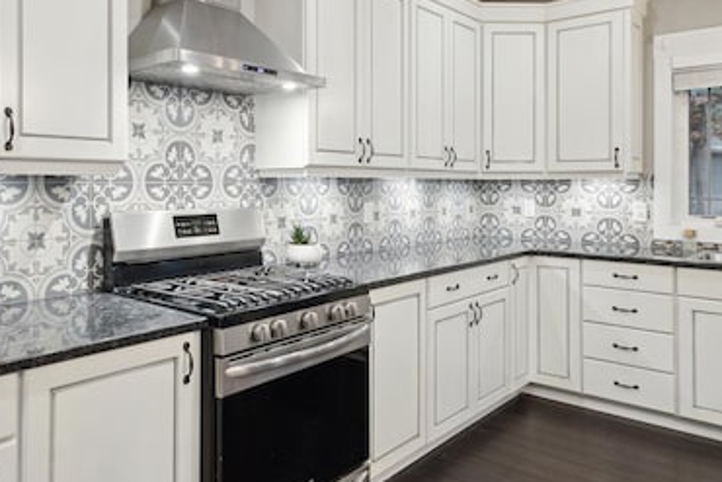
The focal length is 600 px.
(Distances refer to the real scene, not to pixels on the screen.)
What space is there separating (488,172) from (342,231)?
1.18 meters

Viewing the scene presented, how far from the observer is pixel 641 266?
3525mm

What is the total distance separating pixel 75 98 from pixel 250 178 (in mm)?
1121

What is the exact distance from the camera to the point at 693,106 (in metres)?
3.98

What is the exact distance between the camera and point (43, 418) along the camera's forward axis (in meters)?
1.42

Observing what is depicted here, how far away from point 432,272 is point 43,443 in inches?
72.0

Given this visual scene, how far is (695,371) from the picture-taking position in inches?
135

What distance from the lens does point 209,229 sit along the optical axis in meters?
2.47

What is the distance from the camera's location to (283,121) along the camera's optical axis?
2681 mm

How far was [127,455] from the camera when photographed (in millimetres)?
1622

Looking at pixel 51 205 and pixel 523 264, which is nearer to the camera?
pixel 51 205

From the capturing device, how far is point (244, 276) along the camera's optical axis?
2399 mm

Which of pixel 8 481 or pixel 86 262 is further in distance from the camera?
pixel 86 262

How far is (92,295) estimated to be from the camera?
2081 millimetres

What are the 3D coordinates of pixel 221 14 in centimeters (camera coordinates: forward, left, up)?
(226, 55, 89)

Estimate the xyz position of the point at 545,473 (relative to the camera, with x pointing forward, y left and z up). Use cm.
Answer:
(299, -82, -105)

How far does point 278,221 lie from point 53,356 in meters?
1.61

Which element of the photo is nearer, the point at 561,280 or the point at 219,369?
the point at 219,369

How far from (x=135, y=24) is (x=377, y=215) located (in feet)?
6.06

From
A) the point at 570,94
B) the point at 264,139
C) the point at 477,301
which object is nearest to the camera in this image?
the point at 264,139

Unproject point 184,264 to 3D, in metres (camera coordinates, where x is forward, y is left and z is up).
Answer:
(2.35, 0.71, -0.09)

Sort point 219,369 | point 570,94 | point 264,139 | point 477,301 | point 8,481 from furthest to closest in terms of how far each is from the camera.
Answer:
point 570,94 → point 477,301 → point 264,139 → point 219,369 → point 8,481

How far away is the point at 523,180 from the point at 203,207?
2623 mm
